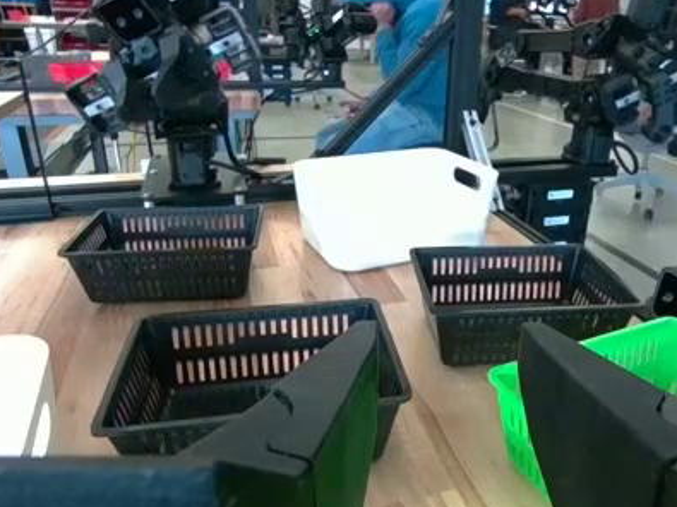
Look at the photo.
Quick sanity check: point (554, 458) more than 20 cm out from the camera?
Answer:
No.
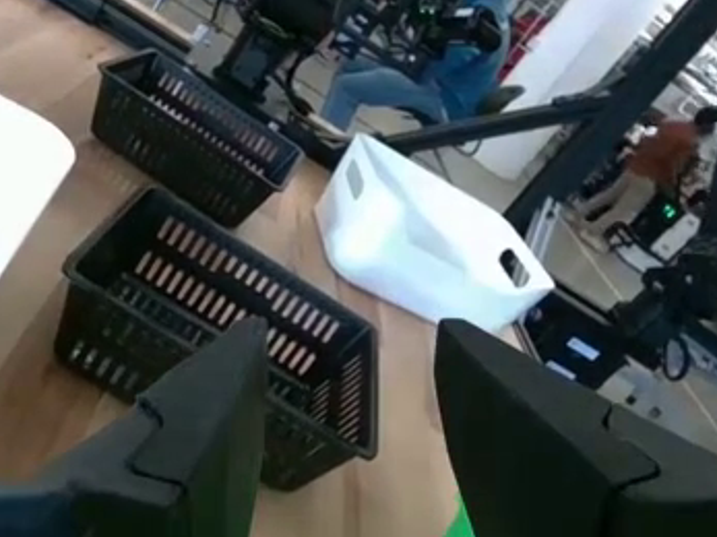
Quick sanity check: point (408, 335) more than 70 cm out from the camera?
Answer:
No.
